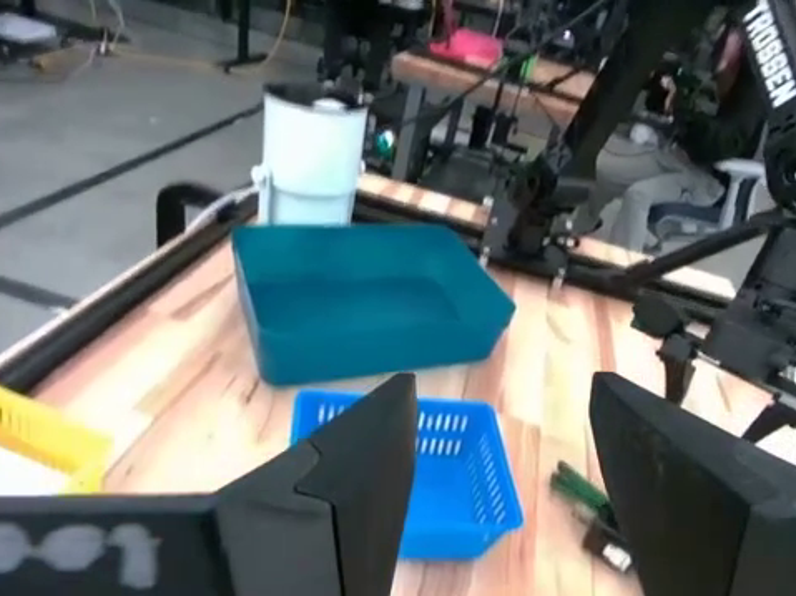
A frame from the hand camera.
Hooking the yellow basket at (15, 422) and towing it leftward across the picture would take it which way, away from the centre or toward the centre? away from the centre
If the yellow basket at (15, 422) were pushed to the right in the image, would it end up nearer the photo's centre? yes
